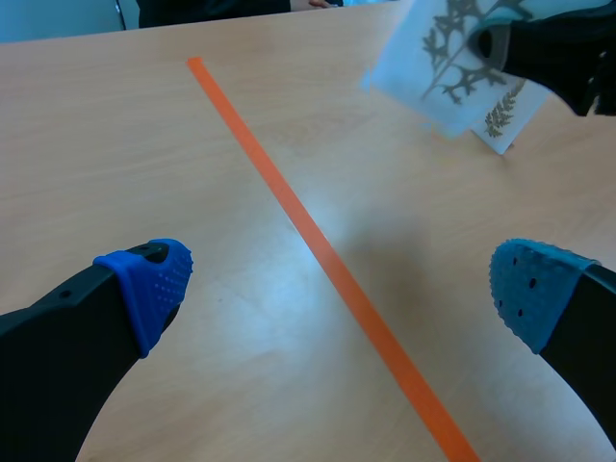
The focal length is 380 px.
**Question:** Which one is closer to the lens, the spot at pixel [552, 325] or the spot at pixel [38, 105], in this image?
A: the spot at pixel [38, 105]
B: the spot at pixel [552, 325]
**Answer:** B: the spot at pixel [552, 325]

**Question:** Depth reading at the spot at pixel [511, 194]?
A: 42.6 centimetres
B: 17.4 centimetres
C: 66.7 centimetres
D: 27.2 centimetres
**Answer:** A: 42.6 centimetres

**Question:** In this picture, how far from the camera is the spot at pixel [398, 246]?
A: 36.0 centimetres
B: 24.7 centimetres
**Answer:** A: 36.0 centimetres

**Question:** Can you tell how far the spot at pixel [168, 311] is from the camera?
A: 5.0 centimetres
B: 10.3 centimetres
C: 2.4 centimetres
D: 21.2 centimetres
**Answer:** B: 10.3 centimetres

